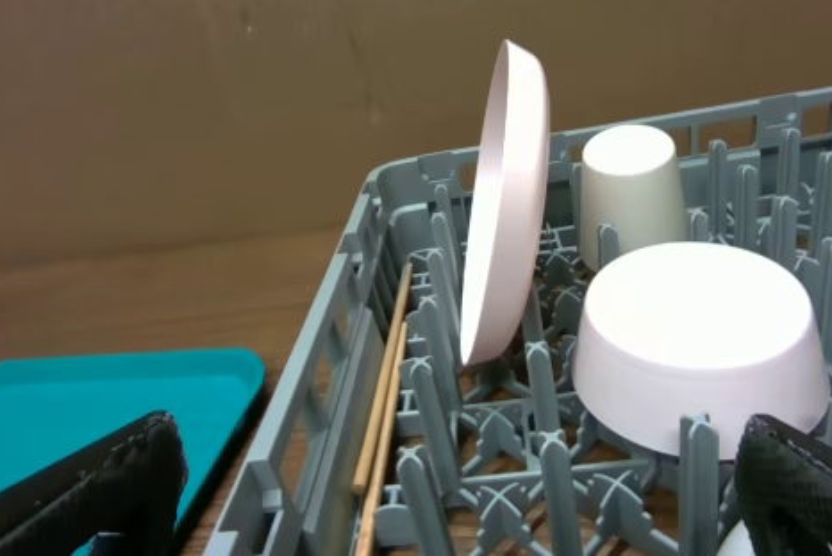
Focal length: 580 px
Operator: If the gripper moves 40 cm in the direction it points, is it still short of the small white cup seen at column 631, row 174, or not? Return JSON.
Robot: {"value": false}
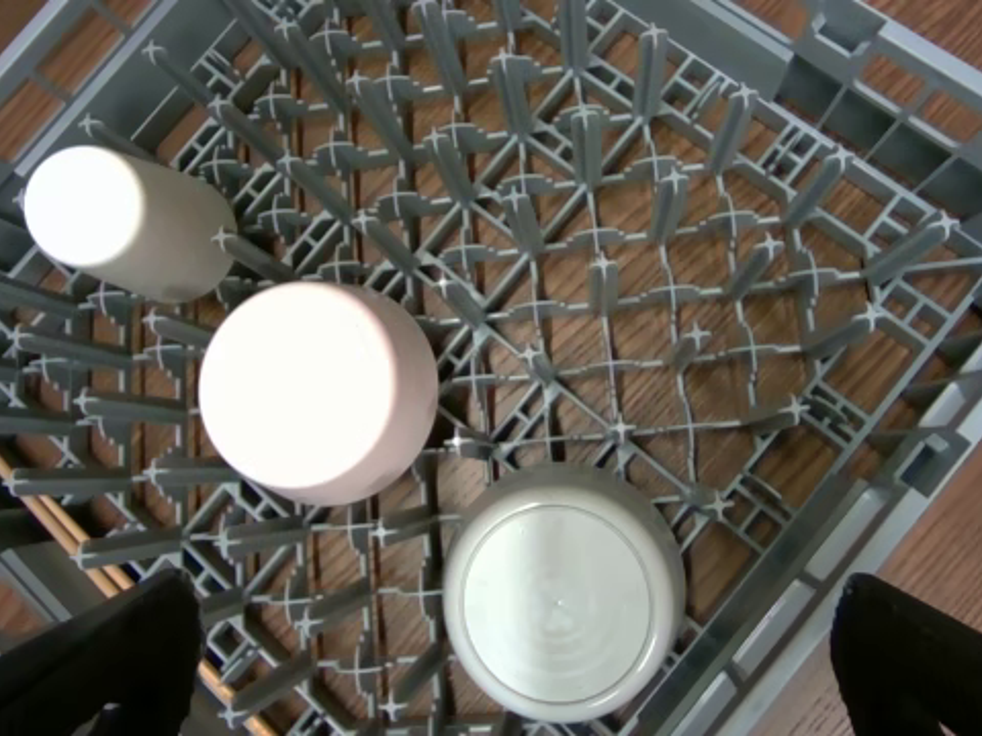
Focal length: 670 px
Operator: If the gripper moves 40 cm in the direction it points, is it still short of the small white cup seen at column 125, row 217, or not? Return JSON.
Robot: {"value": false}
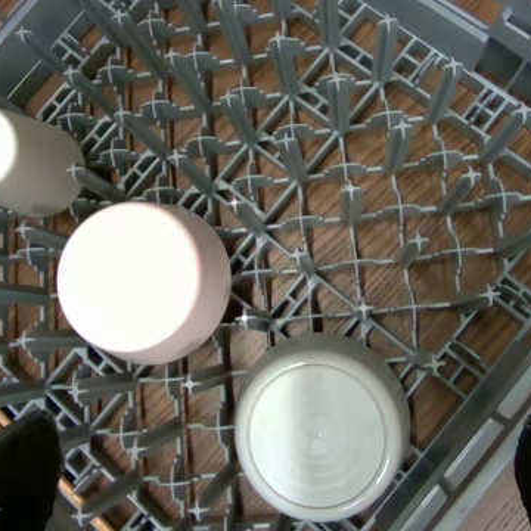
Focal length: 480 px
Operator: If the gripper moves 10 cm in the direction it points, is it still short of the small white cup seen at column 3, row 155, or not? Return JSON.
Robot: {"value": true}
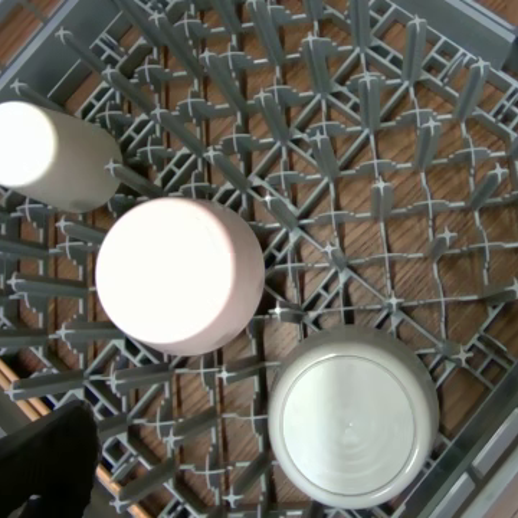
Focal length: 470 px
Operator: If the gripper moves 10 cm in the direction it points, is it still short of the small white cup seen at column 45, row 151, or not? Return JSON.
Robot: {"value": true}
